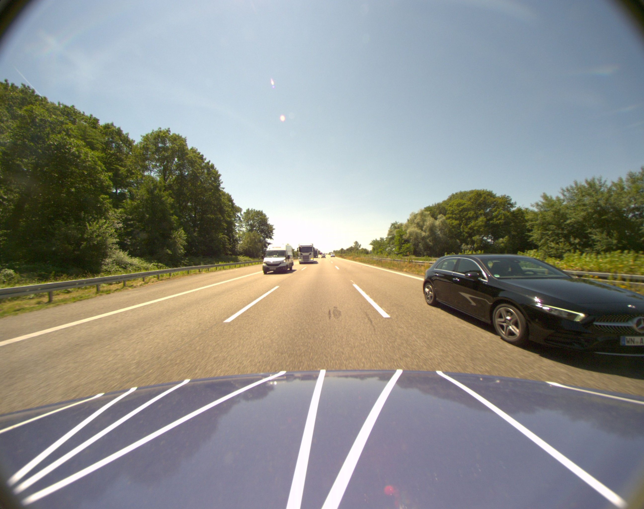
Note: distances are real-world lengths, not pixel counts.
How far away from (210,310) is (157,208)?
36.9 m

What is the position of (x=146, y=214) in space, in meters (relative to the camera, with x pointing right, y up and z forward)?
(-30.13, 7.28, 38.68)

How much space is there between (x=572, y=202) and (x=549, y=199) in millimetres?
3272

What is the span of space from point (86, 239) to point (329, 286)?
82.4ft

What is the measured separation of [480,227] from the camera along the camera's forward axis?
72.3 meters

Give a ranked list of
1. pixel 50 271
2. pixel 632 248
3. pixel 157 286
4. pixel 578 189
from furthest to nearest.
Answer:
pixel 578 189 > pixel 632 248 > pixel 50 271 > pixel 157 286

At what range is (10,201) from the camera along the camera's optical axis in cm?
2145

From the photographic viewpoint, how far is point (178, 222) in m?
38.7

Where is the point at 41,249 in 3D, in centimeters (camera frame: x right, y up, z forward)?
(-2733, 74, 2192)

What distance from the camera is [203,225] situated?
186 ft

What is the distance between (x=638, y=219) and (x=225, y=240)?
77.6 meters

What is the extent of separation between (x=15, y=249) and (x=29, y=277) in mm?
5893

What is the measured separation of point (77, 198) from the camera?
23.2m

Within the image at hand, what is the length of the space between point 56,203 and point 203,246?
2397 cm

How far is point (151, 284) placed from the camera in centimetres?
1440

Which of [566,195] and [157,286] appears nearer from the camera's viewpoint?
[157,286]

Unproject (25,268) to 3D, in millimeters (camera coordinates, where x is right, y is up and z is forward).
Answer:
(-23404, -909, 17763)

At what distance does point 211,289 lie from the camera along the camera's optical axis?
1174cm

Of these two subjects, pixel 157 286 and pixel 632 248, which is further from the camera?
pixel 632 248

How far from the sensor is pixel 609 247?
83.1 ft

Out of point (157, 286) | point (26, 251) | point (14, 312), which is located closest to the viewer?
point (14, 312)

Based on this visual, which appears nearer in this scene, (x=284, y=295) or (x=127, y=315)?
(x=127, y=315)

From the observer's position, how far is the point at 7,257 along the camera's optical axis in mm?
19738
